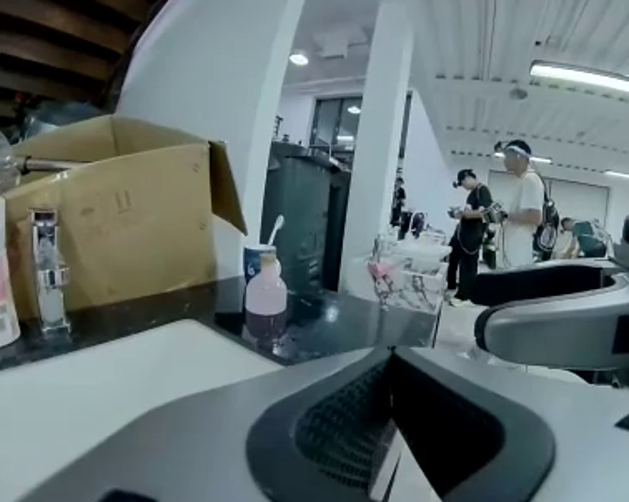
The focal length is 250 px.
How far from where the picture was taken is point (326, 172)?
1.428m

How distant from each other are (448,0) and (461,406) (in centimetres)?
264.8

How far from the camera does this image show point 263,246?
629 millimetres

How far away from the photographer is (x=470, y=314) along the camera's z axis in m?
2.464

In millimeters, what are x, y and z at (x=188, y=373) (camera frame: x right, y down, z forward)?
(-165, 155, 312)

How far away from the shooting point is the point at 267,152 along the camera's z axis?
94.3 cm

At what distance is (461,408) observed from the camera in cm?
5.9

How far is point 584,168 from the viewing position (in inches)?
104.26

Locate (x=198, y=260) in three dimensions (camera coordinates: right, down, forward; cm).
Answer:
(-25.7, 2.3, 56.9)

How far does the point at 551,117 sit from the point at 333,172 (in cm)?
382.2

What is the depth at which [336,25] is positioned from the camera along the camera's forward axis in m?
2.302

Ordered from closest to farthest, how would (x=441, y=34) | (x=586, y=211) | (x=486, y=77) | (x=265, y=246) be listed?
(x=265, y=246) < (x=441, y=34) < (x=486, y=77) < (x=586, y=211)

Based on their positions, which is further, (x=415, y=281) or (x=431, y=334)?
(x=415, y=281)

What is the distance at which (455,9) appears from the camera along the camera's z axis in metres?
1.348

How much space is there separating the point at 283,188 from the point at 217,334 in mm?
873

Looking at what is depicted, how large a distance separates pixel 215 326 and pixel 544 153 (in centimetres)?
525.0

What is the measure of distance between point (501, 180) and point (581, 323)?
461.3 centimetres

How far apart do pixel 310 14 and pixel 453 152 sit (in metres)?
3.225

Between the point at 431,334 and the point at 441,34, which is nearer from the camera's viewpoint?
the point at 431,334

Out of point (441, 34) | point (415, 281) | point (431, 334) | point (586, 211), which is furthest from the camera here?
point (586, 211)

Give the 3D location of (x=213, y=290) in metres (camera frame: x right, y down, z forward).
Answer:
(-0.225, 0.088, 0.574)

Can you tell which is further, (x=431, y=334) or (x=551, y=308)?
(x=431, y=334)

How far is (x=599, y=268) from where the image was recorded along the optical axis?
9.6 cm
